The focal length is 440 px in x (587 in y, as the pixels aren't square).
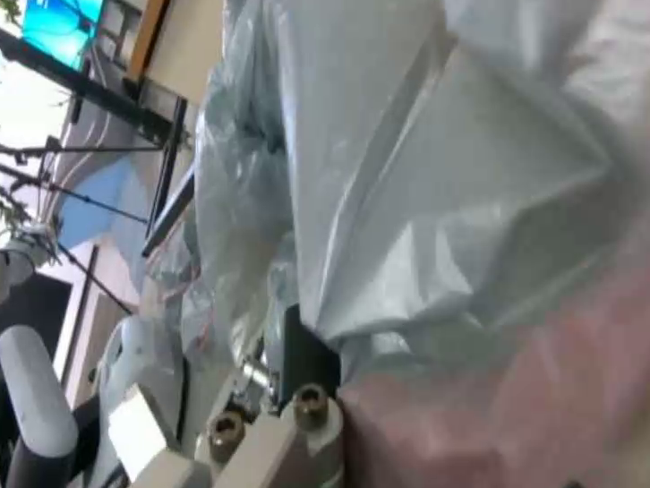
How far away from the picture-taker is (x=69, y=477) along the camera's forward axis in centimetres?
114.5

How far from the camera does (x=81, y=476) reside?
123.3cm

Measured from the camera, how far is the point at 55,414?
113.7 centimetres

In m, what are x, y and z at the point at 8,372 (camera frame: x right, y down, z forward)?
(-0.921, 0.279, 1.207)

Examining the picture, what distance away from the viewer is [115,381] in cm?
128.5

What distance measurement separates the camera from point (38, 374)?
121.0 cm

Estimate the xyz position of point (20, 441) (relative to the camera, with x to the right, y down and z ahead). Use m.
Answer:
(-0.791, 0.385, 1.078)

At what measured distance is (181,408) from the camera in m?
1.338

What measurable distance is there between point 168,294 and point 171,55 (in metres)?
0.975

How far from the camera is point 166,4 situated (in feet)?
1.285

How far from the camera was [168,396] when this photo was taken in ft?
4.273

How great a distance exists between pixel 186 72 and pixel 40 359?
1148mm

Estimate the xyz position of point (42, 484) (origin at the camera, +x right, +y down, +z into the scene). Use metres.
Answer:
(-0.735, 0.470, 1.083)

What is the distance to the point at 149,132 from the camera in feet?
7.070
